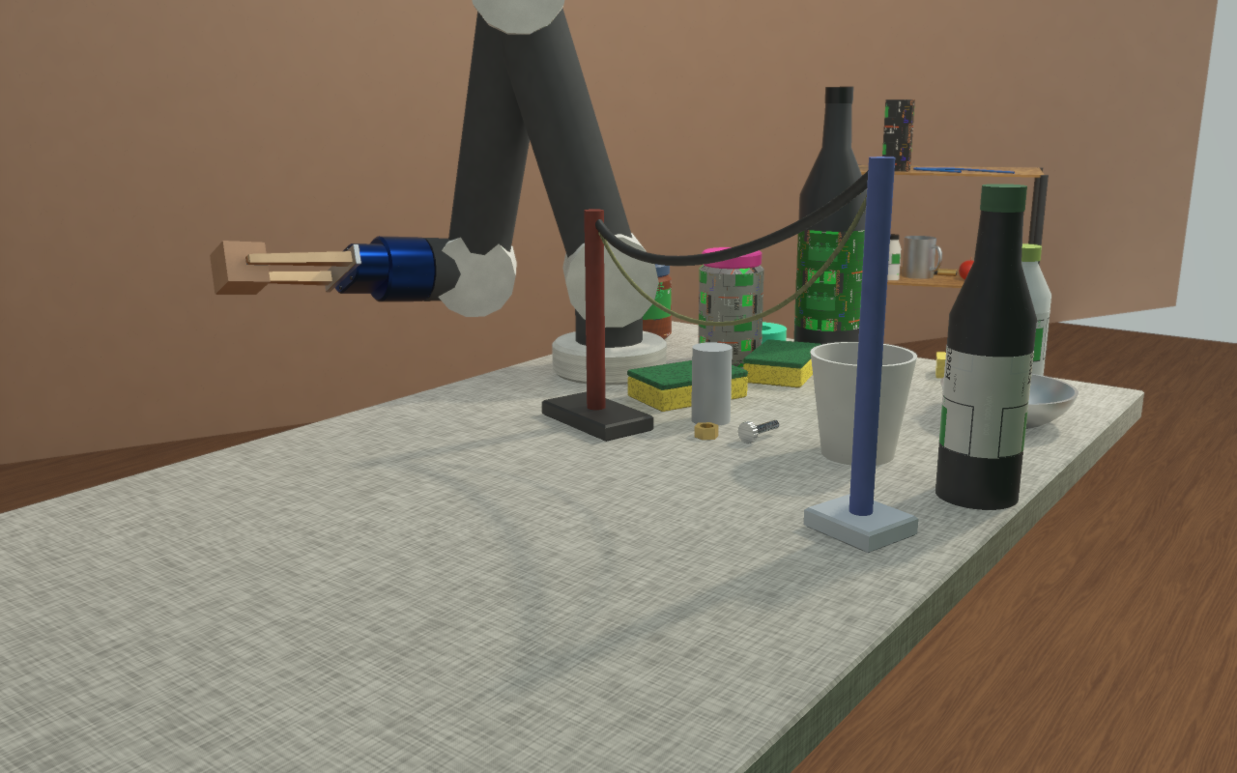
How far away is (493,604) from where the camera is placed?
63.0cm

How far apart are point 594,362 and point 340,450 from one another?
23.6 centimetres

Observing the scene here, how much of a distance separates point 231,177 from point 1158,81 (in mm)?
4423

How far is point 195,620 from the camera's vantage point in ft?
2.010

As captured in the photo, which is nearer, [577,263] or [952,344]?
[952,344]

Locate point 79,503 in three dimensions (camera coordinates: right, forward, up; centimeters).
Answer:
(-40.4, 79.0, -8.8)

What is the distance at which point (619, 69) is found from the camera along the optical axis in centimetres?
395.7

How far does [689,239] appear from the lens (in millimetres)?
4265

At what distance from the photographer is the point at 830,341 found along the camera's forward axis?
1171 millimetres

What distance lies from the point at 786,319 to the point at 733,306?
3485mm

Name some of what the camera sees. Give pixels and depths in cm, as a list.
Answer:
- sponge (780, 363): 109.0 cm
- bottle (989, 363): 74.1 cm

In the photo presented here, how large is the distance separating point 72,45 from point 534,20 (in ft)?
8.986

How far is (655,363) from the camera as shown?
1121mm

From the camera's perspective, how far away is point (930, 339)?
496.8 centimetres

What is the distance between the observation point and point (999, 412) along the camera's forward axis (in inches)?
29.47

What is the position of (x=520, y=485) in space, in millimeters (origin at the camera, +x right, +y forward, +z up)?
(-77, 823, -77)

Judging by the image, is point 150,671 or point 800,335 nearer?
point 150,671

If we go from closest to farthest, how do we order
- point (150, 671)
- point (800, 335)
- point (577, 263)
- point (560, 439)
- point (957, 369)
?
point (150, 671) < point (957, 369) < point (560, 439) < point (577, 263) < point (800, 335)
